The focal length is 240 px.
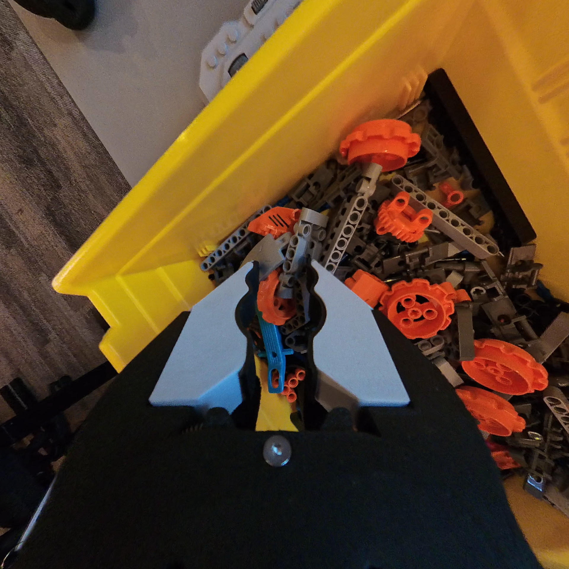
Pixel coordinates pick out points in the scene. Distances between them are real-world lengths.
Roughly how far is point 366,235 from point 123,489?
151 millimetres

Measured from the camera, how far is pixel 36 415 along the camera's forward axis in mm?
852

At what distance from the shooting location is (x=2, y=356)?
1.562 m

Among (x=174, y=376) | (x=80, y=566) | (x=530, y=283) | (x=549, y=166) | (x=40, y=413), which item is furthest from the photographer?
(x=40, y=413)

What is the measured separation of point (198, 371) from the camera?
2.80 inches

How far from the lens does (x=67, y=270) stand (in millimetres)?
104

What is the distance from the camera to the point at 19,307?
1389 millimetres

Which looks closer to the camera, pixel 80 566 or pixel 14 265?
pixel 80 566

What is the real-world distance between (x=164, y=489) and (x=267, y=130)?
0.110m

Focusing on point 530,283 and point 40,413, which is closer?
point 530,283

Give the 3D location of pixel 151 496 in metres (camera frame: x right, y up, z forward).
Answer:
(-0.025, -0.039, 0.044)

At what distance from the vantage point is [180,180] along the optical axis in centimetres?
8.9

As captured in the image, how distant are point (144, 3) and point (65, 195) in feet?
4.354

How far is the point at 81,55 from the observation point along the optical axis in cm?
18.2

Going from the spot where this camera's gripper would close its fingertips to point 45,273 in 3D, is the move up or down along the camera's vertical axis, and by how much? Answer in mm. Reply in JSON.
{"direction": "up", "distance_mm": 44}

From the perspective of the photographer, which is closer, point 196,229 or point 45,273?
point 196,229

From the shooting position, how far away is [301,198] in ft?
0.509

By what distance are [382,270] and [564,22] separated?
10.9cm

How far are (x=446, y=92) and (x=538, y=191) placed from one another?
66 mm

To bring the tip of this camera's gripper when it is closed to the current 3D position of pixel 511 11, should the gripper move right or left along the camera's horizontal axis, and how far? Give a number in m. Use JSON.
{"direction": "right", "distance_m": 0.078}

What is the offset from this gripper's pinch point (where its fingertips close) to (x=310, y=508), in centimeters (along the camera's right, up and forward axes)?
(0.5, -5.4, -11.0)

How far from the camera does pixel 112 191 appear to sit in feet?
3.390

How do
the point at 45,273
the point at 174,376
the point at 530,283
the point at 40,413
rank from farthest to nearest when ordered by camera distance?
the point at 45,273, the point at 40,413, the point at 530,283, the point at 174,376

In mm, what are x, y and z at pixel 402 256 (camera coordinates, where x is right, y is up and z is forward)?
(72, 17, 145)

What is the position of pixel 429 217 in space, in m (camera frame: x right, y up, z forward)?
(0.079, 0.036, 0.129)

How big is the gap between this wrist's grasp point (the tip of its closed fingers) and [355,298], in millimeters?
63

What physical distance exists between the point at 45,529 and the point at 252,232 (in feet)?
0.486
